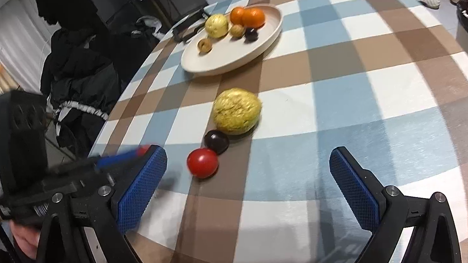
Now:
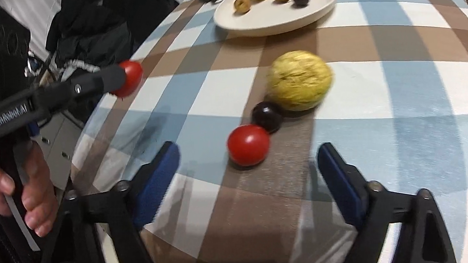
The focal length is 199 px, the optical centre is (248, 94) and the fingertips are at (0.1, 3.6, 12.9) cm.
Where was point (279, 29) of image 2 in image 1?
[230, 67]
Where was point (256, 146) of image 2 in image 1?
[206, 163]
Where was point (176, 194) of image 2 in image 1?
[156, 203]
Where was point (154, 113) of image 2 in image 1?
[140, 145]
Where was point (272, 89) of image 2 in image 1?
[215, 120]
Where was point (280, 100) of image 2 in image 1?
[221, 128]
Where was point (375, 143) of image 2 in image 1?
[300, 154]
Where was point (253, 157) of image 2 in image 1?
[205, 171]
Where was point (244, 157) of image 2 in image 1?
[199, 172]
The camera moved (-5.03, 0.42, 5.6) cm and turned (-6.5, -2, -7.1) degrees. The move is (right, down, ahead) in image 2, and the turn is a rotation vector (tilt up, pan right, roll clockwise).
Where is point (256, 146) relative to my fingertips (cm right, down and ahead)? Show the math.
In image 1: (206, 163)
Lens distortion: too large to triangulate
Estimated depth ≈ 14.3 cm
Right of the camera ≈ 0.6 cm
Down from the camera ≈ 3.9 cm
Offset = (right, down, depth) - fingertips = (0.6, 3.9, 14.3) - (0.1, 3.6, 12.9) = (0.5, 0.3, 1.4) cm
Between the fingers? maybe
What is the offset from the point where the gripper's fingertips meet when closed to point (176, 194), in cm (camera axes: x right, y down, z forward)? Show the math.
In image 1: (156, 203)
Lens distortion: too large to triangulate
Estimated depth ≈ 16.1 cm
Right of the camera ≈ -6.8 cm
Down from the camera ≈ 9.4 cm
Offset = (right, down, depth) - fingertips = (-6.8, 9.4, 16.1) - (0.1, 3.6, 12.9) = (-6.9, 5.8, 3.2) cm
Between the fingers? no
